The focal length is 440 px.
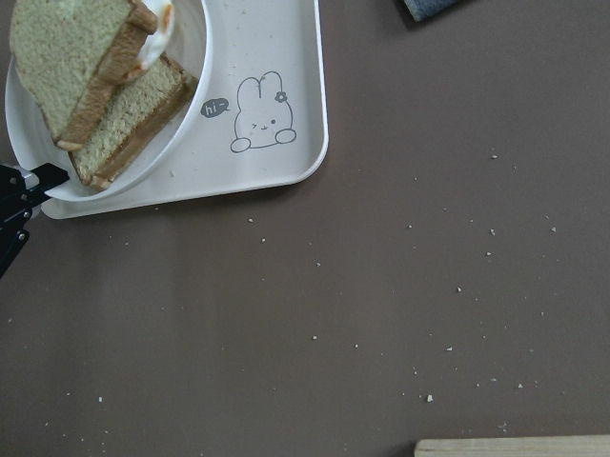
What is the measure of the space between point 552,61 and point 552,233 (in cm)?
11.3

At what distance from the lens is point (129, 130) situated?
0.351 m

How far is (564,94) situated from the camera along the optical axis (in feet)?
0.931

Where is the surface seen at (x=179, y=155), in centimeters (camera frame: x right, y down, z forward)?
(-11.2, -6.3, 39.1)

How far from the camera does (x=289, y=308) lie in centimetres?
34.2

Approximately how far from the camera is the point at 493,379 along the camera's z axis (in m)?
0.285

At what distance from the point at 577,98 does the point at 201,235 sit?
294 mm

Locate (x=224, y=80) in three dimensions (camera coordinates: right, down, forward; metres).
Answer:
(-0.070, -0.127, 0.380)

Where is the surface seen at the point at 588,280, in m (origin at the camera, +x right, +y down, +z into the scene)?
(0.173, 0.033, 0.270)

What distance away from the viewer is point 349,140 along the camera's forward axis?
335 mm

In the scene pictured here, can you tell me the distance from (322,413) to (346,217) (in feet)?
0.480

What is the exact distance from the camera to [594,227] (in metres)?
0.271

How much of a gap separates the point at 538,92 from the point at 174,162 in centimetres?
29.0

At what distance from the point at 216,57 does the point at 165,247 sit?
173 millimetres

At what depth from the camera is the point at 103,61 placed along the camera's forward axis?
0.327 meters

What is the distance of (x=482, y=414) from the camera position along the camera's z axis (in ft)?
0.935

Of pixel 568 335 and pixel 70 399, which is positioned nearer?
pixel 568 335

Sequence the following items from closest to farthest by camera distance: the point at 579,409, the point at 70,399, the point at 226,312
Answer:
1. the point at 579,409
2. the point at 226,312
3. the point at 70,399

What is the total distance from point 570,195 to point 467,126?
79 mm

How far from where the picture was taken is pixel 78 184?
376 millimetres

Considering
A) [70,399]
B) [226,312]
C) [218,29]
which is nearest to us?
[226,312]

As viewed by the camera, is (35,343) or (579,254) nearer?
(579,254)
